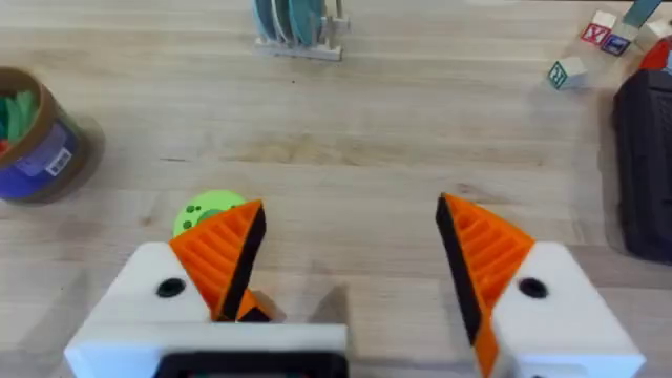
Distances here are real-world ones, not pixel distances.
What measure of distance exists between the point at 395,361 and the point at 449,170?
229mm

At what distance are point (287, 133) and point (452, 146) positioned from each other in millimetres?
213

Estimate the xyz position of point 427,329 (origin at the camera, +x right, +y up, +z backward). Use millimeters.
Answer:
(89, -149, -392)

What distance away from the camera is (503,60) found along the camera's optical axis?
0.554m

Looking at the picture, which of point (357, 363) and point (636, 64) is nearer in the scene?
point (357, 363)

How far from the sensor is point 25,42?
0.588 meters

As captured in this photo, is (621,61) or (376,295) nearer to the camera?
(376,295)

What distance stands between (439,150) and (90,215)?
0.429m

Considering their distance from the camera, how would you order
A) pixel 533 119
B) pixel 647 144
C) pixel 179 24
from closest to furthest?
pixel 647 144, pixel 533 119, pixel 179 24

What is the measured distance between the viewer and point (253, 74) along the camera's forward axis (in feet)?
1.807

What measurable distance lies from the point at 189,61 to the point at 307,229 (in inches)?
12.57

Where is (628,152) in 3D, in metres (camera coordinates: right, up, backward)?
(0.335, 0.036, -0.447)

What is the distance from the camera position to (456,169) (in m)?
0.475

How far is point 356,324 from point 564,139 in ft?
1.152

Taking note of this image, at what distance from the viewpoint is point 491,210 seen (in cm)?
44.9

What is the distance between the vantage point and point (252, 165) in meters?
0.482

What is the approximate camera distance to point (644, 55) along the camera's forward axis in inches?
21.45

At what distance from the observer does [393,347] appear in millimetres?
385

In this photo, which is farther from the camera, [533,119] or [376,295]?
[533,119]

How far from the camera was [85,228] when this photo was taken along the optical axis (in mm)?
446

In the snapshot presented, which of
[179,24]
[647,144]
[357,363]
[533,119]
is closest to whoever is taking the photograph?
[357,363]

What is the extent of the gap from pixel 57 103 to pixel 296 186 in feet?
0.927

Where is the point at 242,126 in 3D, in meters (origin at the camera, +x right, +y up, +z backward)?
(-0.130, 0.075, -0.509)
